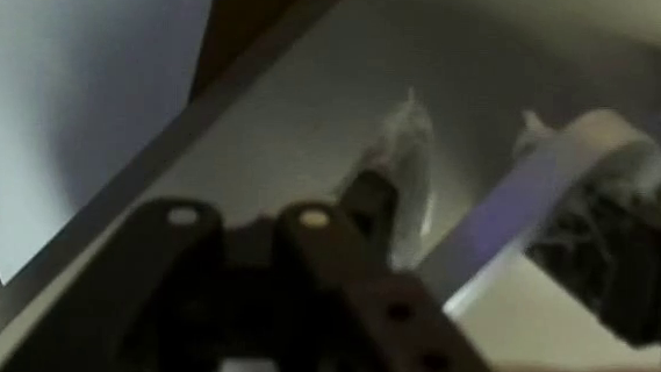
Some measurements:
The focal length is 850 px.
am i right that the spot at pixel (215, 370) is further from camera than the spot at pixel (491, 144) No
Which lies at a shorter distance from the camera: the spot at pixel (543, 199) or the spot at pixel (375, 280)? The spot at pixel (375, 280)
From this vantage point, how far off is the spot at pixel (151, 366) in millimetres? 94 mm
